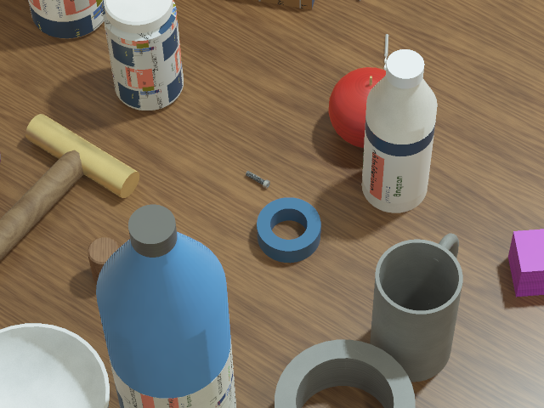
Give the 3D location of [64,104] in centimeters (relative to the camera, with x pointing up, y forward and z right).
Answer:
(9.1, 141.1, -19.2)

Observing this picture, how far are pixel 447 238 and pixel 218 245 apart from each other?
0.217 meters

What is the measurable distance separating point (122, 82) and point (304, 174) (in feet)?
0.603

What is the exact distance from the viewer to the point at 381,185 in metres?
1.310

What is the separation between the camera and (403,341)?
119.3cm

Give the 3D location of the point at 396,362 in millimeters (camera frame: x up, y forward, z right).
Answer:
(-125, 1202, 98)

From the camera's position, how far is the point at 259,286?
4.263 feet

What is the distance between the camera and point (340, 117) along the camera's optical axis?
1.339m

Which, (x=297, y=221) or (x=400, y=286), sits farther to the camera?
(x=297, y=221)

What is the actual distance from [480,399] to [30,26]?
1.858ft

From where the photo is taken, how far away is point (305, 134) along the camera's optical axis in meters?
1.388

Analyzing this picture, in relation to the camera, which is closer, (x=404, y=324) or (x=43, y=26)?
(x=404, y=324)

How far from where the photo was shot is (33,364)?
1.250m

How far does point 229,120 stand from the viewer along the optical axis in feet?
4.587

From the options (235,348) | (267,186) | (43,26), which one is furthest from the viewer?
(43,26)

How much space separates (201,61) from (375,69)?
0.591 ft

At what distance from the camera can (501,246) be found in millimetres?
1318
